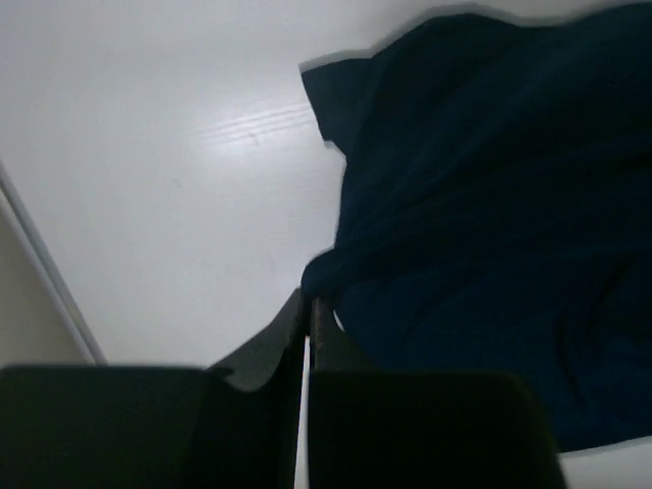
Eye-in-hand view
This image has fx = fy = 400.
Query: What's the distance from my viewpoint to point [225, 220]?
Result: approximately 13.4 in
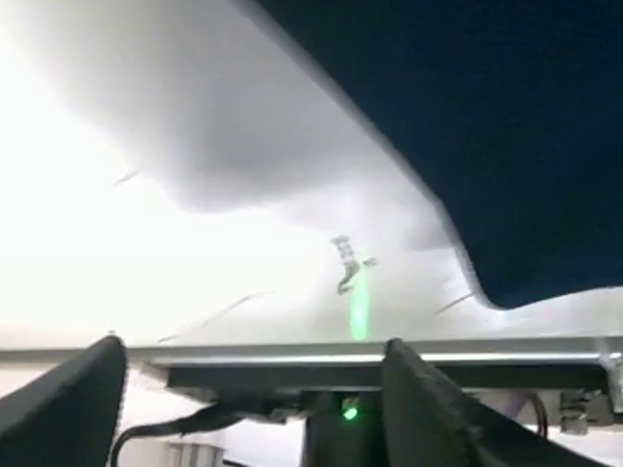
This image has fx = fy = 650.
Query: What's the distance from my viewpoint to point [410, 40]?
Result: approximately 3.9 in
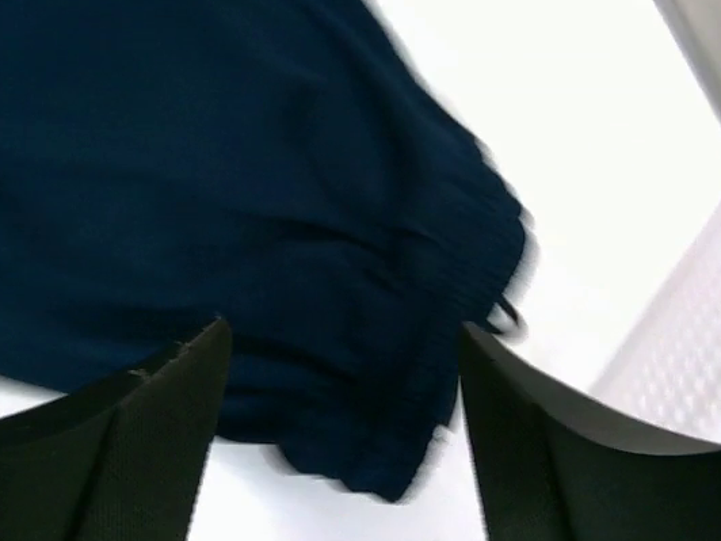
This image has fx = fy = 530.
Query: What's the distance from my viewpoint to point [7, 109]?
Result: approximately 8.2 in
